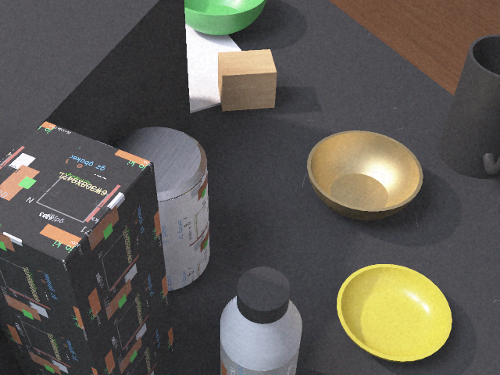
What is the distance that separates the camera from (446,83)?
2.050 m

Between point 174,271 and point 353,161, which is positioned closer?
point 174,271

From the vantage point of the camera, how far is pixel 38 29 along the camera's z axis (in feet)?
1.458

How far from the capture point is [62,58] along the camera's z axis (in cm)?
42.2

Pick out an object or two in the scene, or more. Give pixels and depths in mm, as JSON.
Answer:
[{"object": "bowl", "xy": [394, 312], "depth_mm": 488}, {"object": "bottle", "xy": [260, 326], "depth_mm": 364}]

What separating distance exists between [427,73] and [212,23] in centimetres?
152.7

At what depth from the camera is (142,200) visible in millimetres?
325

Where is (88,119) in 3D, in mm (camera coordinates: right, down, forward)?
(-106, -44, 426)

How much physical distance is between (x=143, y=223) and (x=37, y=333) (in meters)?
0.086

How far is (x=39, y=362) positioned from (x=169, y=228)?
0.120 metres

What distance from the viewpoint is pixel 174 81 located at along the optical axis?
54.4 centimetres

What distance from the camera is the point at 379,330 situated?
477 mm

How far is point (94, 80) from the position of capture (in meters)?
0.419

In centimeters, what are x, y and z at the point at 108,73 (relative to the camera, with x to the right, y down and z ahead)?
(-9.5, -7.6, 43.4)

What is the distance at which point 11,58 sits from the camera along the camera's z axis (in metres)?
0.420

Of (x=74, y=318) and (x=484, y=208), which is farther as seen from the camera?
(x=484, y=208)

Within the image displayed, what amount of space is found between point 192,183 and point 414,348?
0.199m

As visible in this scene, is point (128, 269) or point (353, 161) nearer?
point (128, 269)
